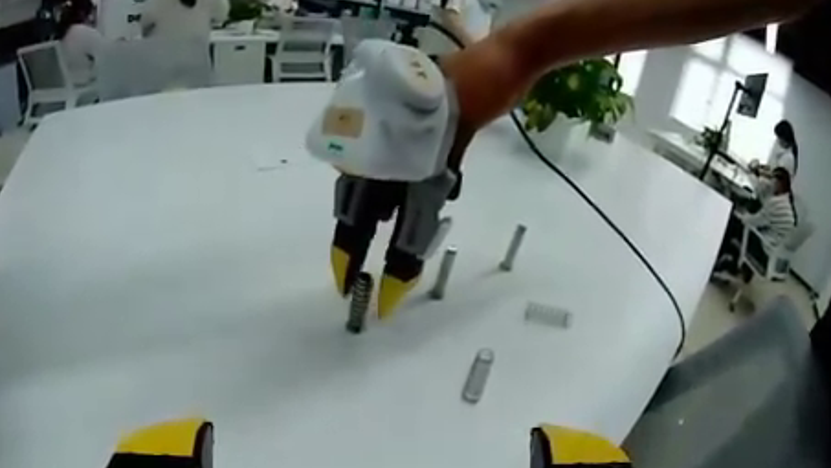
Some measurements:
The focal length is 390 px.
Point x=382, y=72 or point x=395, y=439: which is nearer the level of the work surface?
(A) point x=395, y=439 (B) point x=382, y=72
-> A
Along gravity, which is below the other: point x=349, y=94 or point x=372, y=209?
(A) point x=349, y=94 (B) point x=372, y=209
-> B
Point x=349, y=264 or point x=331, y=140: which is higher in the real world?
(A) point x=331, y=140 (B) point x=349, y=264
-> A
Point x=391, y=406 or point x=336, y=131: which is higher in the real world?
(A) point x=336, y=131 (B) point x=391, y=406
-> A
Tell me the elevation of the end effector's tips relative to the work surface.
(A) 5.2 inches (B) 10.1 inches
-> A
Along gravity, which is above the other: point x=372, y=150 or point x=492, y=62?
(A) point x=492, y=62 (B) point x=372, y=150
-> A
